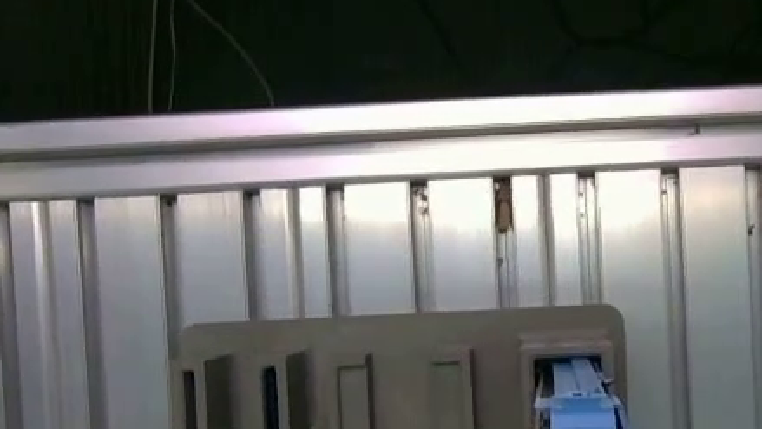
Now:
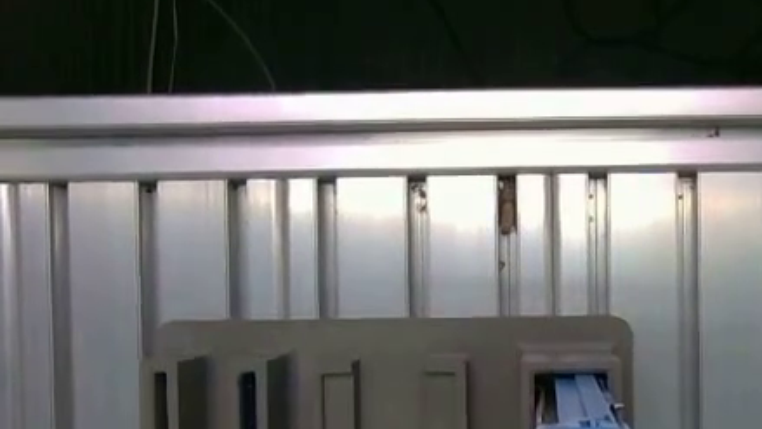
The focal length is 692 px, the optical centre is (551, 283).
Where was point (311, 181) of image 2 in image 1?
[320, 189]
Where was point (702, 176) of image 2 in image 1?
[683, 171]
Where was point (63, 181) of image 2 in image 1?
[89, 197]
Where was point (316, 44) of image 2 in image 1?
[312, 55]
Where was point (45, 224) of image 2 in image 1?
[75, 238]
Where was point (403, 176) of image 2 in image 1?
[405, 181]
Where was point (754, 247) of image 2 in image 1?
[734, 236]
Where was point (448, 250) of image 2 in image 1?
[450, 250]
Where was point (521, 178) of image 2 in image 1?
[515, 179]
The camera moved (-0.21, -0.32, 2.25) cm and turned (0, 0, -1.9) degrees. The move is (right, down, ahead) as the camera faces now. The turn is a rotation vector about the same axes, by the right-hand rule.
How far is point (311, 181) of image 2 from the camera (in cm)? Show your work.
In image 1: (320, 189)
Lens distortion: small
Without the rotation = (320, 189) rotated by (0, 0, 1.9) degrees = (323, 181)
Parallax in x = 323 - 311 = 12 px
Pixels from centre = 323 - 551 = -228 px
Depth = (focal length × move right - pixels from centre × move ahead) / parallax = (692 × (-0.21) - (-228) × 2.25) / 12 = (-145.32 - (-513)) / 12 = 367.68 / 12 = 30.6 cm
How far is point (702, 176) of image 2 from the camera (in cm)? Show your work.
In image 1: (683, 171)
Lens distortion: small
Without the rotation = (683, 171) rotated by (0, 0, 1.9) degrees = (687, 175)
Parallax in x = 687 - 702 = -15 px
Pixels from centre = 687 - 551 = 136 px
Depth = (focal length × move right - pixels from centre × move ahead) / parallax = (692 × (-0.21) - 136 × 2.25) / (-15) = (-145.32 - 306) / (-15) = -451.32 / (-15) = 30.1 cm
